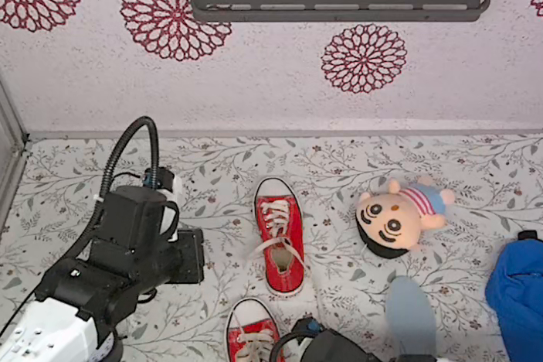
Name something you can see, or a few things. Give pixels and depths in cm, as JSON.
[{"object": "cartoon boy plush doll", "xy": [391, 221], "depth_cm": 99.0}]
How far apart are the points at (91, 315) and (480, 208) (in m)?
0.828
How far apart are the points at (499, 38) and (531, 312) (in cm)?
52.2
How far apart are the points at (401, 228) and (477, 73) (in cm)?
41.6
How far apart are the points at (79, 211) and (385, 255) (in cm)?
58.2
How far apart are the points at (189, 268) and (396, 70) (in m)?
0.678
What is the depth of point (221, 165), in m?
1.193
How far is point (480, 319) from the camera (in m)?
0.966
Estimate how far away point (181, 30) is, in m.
1.087
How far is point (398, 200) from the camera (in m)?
1.013
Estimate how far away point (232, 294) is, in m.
0.996
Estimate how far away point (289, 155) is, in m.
1.209
